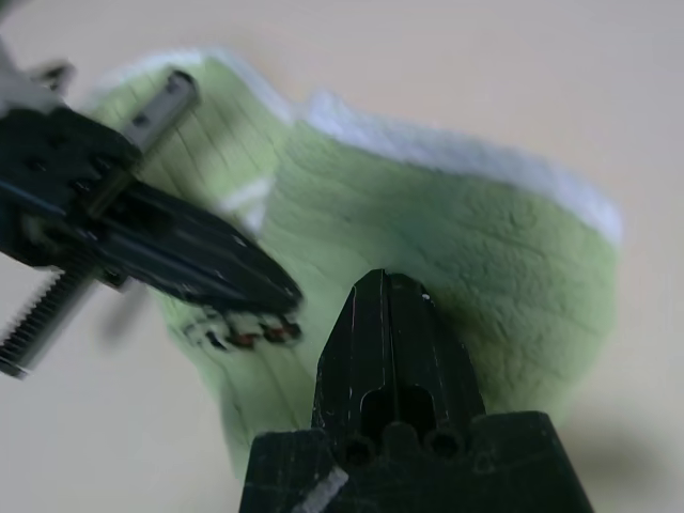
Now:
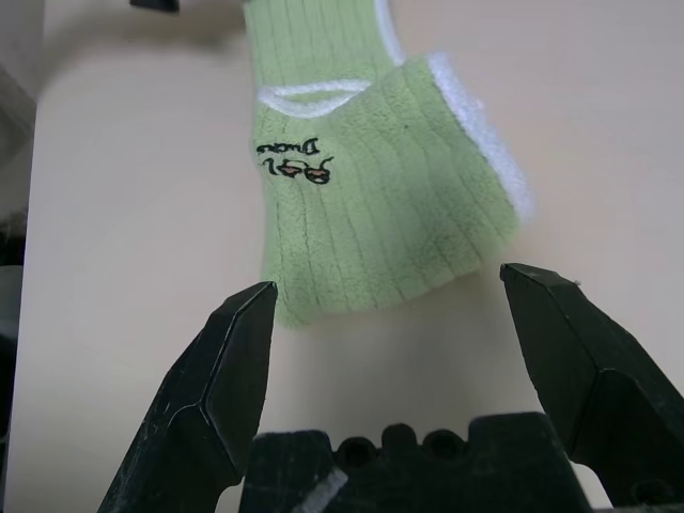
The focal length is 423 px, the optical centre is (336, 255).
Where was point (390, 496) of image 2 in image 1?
on the gripper
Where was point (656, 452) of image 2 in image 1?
on the gripper
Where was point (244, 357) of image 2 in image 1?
on the gripper
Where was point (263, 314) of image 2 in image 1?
on the gripper
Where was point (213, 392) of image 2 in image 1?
on the gripper
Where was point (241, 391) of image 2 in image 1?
on the gripper
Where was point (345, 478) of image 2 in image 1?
on the gripper
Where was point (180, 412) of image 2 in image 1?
on the gripper
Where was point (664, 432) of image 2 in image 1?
on the gripper
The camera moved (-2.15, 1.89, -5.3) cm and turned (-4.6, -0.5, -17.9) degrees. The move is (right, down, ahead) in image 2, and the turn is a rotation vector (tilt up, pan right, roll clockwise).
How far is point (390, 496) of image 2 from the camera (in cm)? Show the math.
Match in image 1: it moves with the camera, so can't triangulate
Estimated depth ≈ 5.7 cm
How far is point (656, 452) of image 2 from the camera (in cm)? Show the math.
Match in image 1: it moves with the camera, so can't triangulate
Estimated depth ≈ 6.6 cm
